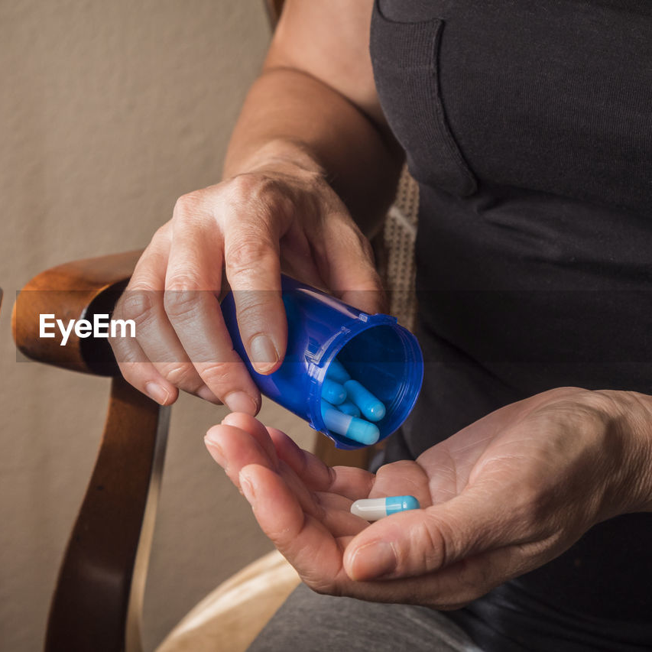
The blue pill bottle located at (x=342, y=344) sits 40.9 centimetres from the camera.
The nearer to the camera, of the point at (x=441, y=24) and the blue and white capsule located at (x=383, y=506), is the blue and white capsule located at (x=383, y=506).
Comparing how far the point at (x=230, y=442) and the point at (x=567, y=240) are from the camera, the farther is the point at (x=567, y=240).
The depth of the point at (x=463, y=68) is 51.0 centimetres.
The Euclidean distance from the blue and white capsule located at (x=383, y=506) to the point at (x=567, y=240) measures 16.1 centimetres.
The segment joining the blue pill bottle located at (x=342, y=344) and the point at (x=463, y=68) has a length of 15.8 centimetres.
